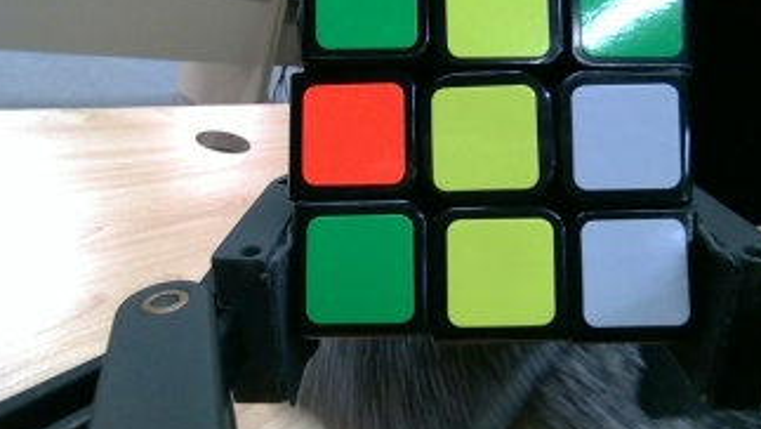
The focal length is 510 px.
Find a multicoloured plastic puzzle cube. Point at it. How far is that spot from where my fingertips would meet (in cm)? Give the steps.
Where the fingertips would meet: at (466, 229), depth ~ 11.4 cm
Multicoloured plastic puzzle cube: at (491, 177), depth ~ 8.2 cm
Forward = object depth - fingertip depth = 8.2 - 11.4 = -3.2 cm
Right of the fingertips ~ 0.1 cm
Down from the fingertips ~ -1.0 cm
Total distance = sqrt(forward**2 + right**2 + down**2) = sqrt((-3.2)**2 + 0.1**2 + (-1.0)**2) = 3.4 cm
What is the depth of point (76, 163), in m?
0.368
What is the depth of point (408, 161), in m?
0.083
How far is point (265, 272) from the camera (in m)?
0.074
